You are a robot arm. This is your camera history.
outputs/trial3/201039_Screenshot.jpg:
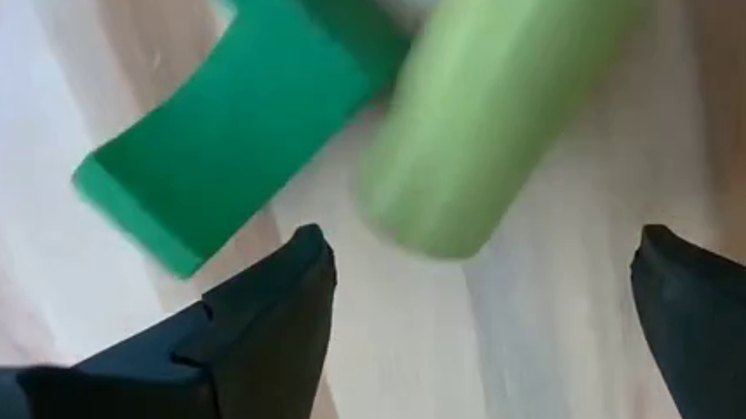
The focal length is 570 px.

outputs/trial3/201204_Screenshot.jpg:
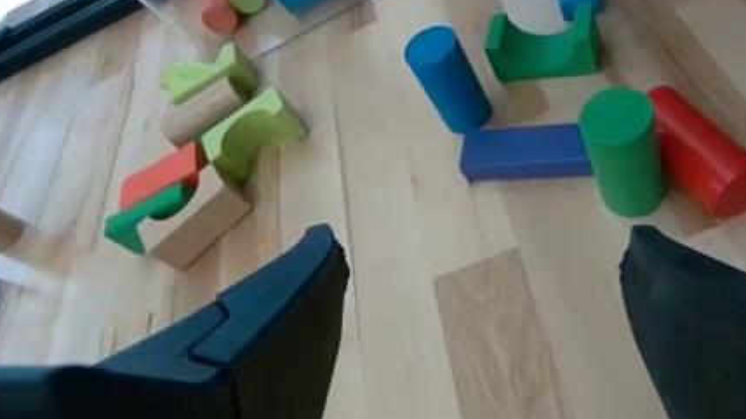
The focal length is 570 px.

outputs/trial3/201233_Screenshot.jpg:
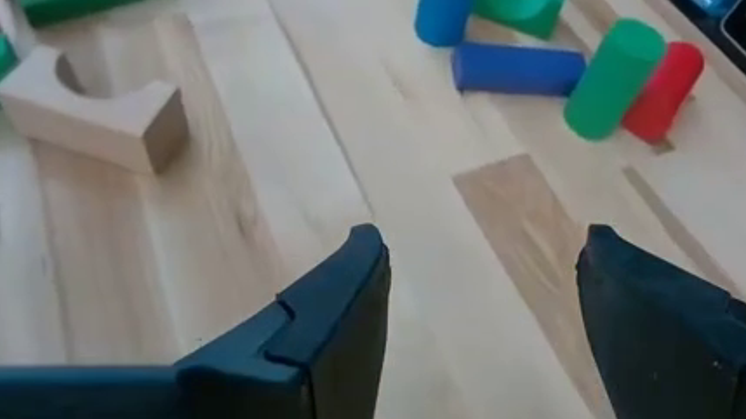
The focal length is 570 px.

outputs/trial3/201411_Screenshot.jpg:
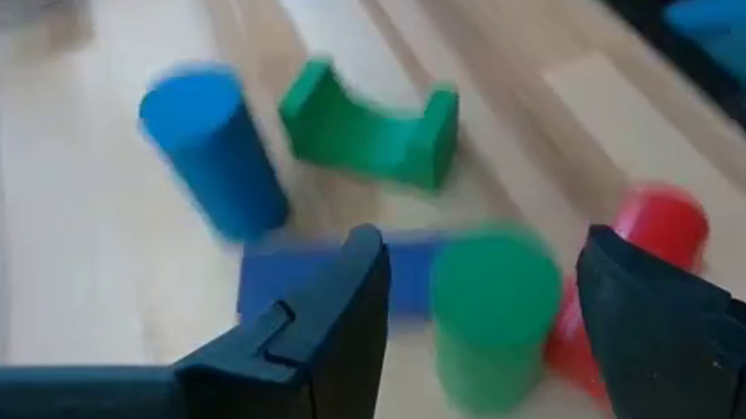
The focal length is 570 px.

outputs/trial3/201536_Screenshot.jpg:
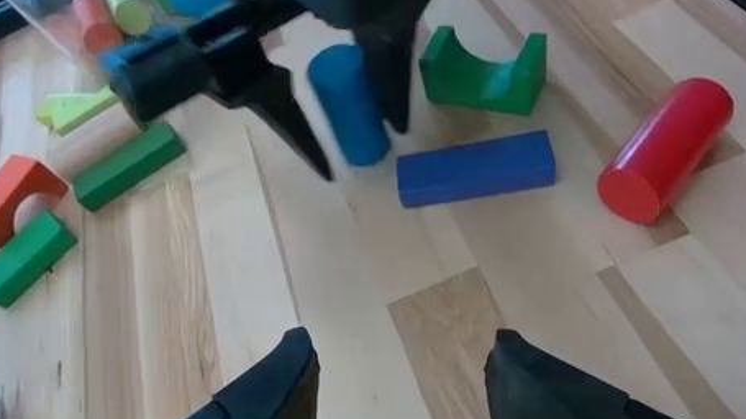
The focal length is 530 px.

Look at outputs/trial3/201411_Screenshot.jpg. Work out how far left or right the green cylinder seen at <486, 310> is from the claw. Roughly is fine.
right 2 millimetres
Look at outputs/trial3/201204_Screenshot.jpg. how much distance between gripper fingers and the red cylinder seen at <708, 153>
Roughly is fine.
168 millimetres
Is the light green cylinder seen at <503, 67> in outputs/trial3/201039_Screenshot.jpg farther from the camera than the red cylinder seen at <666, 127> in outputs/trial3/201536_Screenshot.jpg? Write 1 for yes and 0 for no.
0
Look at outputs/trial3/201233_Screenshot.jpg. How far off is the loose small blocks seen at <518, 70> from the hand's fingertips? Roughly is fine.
210 millimetres
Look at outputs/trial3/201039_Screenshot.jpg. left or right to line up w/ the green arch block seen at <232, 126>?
left
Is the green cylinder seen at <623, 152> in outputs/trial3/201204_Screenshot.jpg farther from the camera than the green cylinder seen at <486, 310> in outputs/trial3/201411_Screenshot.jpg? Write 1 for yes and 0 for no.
1
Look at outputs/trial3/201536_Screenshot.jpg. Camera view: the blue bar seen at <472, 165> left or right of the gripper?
right
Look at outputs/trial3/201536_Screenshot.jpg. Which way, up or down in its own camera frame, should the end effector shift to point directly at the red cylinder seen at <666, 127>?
up
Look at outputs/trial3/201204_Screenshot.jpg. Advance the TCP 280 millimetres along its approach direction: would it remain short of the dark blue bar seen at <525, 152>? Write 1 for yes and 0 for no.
0
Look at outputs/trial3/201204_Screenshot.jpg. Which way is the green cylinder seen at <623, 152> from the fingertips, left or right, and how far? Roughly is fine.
right 66 millimetres
